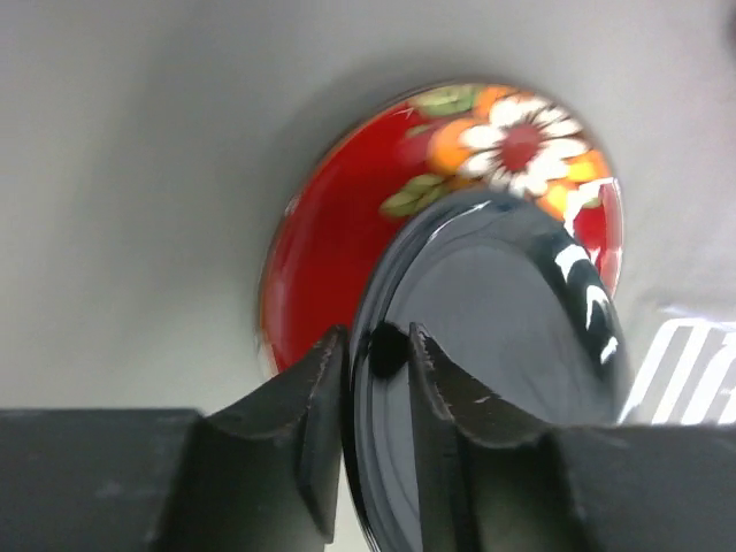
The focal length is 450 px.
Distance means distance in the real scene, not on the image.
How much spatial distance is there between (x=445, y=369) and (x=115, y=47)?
0.125 m

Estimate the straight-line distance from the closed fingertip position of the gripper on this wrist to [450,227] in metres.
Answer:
0.045

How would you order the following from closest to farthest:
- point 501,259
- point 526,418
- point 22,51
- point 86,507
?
point 86,507 < point 526,418 < point 22,51 < point 501,259

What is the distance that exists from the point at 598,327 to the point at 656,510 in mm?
176

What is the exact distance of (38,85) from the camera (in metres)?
0.121

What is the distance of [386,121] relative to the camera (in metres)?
0.152

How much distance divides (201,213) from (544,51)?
0.142 meters

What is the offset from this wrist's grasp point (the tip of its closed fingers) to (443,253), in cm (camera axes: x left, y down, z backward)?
(-2.3, -2.7, -0.7)

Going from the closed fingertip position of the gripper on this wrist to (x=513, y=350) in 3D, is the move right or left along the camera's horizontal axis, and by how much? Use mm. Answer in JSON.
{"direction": "right", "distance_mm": 53}

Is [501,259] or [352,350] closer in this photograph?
[352,350]

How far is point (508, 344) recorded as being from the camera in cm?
17.1

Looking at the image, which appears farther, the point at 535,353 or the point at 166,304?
the point at 535,353

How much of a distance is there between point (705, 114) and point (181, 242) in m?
0.245

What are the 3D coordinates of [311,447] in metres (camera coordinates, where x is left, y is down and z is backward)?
(0.011, 0.029, -0.076)

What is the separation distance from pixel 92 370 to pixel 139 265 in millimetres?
41

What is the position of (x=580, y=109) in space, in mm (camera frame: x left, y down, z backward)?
(-87, -71, -188)

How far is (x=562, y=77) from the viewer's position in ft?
0.591

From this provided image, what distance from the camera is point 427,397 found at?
0.088 m

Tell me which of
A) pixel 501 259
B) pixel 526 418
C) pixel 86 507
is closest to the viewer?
pixel 86 507

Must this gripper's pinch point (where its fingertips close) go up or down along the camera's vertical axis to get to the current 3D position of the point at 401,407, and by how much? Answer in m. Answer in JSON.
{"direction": "down", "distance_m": 0.022}

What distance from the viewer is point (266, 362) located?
0.174 metres

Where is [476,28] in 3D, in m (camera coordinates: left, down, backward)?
(-0.037, -0.089, -0.160)

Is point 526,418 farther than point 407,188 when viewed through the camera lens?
No

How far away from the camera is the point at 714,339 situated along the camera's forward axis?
28.5cm

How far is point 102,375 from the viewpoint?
0.505ft

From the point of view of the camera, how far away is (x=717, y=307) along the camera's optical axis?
10.81 inches

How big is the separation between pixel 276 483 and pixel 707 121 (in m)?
0.262
